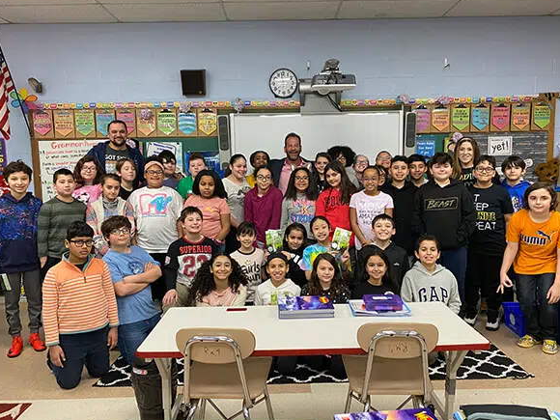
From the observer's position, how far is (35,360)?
12.0 ft

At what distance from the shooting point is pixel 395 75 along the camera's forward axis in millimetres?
5385

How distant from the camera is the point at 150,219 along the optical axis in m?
3.68

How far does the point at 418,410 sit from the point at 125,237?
232 centimetres

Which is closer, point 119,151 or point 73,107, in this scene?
point 119,151

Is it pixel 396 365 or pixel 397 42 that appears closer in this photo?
pixel 396 365

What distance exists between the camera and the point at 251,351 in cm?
205

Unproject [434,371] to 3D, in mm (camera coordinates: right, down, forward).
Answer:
(1103, 1148, 3238)

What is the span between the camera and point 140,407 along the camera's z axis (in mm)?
2570

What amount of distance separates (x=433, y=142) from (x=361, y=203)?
2062 millimetres

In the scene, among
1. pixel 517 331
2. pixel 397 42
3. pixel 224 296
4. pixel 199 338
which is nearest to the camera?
pixel 199 338

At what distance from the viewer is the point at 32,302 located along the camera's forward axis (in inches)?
152

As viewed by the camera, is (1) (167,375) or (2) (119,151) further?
(2) (119,151)

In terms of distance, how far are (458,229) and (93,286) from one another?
2804 mm

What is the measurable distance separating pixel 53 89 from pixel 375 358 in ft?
16.2

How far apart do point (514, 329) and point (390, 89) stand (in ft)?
9.70

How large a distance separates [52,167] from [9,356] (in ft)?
8.09

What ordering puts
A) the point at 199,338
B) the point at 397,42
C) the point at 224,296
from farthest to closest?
the point at 397,42
the point at 224,296
the point at 199,338

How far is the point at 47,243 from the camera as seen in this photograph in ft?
12.1

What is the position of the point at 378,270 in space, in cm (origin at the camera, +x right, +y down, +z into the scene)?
(68, 42, 315)

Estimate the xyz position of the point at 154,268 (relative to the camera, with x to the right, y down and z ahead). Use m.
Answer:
(-0.90, 0.42, 3.27)

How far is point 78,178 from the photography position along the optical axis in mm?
3965

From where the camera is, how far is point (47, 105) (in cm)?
536
